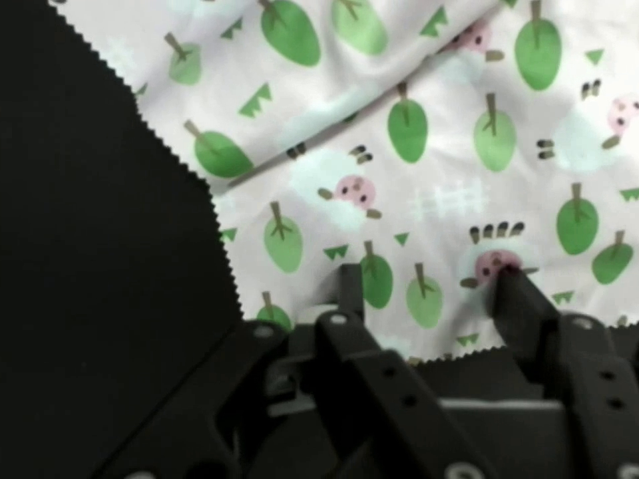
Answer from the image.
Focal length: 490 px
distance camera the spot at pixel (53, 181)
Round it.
Approximately 0.17 m.
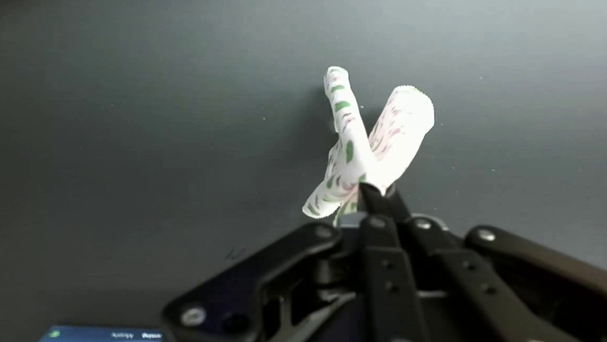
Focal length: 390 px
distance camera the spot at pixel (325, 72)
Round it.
Approximately 0.46 m.
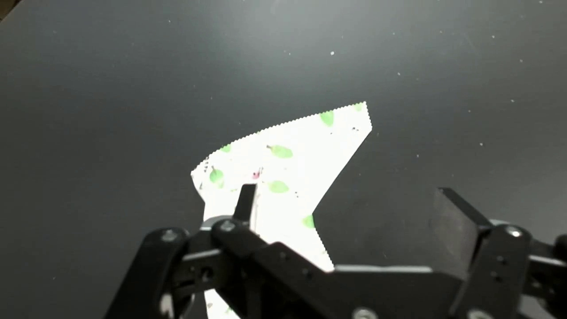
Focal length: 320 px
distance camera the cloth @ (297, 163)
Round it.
Approximately 0.28 m.
